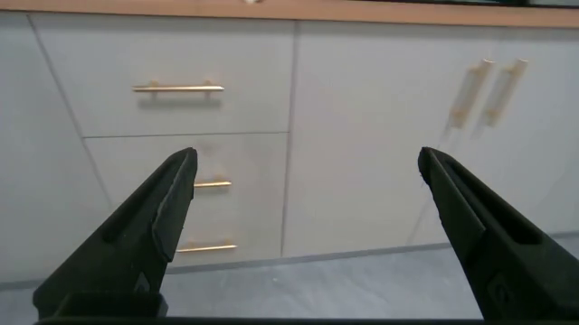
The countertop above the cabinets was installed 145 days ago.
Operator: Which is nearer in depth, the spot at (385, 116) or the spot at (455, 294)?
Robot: the spot at (385, 116)
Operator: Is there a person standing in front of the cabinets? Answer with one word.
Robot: No
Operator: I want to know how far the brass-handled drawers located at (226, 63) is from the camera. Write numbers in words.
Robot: five hundred four millimetres
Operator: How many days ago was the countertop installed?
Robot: 145 days ago
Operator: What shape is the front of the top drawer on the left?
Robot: A rectangle
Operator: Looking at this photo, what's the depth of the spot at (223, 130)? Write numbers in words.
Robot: five hundred ninety-six millimetres
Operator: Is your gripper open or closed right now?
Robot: It is open
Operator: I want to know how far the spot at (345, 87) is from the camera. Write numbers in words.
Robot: five hundred sixty-nine millimetres
